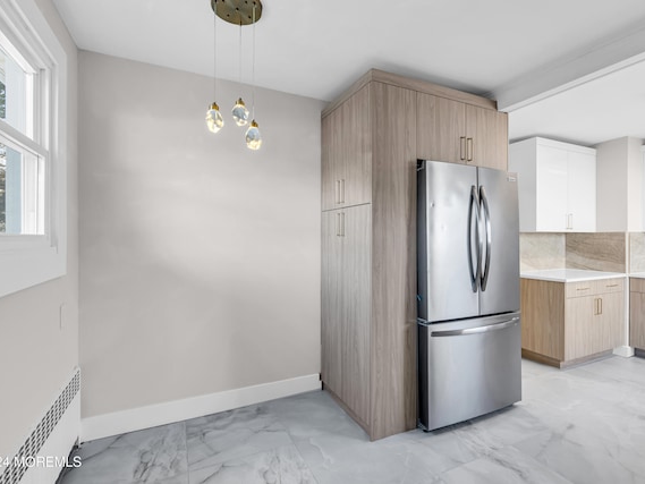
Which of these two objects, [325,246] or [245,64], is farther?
[325,246]

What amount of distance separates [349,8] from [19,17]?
147 centimetres

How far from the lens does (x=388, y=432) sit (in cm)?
226

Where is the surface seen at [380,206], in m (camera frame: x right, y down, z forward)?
(0.39, -0.23, 2.26)

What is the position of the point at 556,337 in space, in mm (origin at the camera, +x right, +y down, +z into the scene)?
(2390, 972, 3421)

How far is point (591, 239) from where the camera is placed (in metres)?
4.14

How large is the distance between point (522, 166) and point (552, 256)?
4.50 feet

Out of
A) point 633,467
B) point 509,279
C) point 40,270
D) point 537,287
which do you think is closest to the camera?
point 40,270

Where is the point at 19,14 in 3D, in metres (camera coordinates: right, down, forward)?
(-1.23, -0.93, 1.42)

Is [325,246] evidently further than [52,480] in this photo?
Yes

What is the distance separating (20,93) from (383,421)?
8.90ft

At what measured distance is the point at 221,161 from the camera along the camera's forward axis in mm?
2609

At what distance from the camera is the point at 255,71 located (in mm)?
2494

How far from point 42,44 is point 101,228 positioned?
42.1 inches

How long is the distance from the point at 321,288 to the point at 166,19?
84.3 inches

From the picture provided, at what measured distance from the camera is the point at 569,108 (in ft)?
9.73

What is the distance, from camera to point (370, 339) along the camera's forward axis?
2.26m

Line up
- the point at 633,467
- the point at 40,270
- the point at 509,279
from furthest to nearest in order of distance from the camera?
the point at 509,279 → the point at 633,467 → the point at 40,270

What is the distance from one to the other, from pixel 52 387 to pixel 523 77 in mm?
3538

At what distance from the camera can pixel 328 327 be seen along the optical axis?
2.86 meters

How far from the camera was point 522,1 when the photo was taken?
1702mm

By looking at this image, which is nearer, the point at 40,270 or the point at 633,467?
the point at 40,270

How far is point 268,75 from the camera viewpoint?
254 cm
